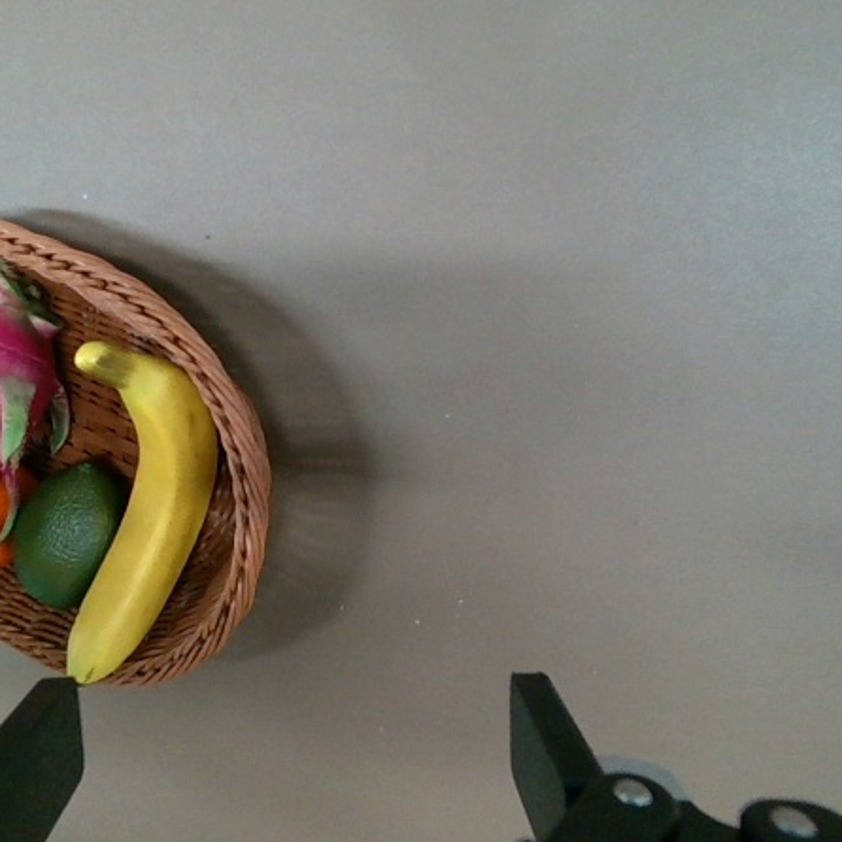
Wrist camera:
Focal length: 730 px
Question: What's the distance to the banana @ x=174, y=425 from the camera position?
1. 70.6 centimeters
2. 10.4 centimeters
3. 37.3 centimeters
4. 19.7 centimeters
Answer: 3

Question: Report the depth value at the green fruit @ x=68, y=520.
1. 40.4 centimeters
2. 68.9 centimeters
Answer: 1

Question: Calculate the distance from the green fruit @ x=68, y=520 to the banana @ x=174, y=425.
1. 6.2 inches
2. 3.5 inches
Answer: 2

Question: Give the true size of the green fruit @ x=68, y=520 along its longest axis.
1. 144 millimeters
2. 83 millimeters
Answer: 2

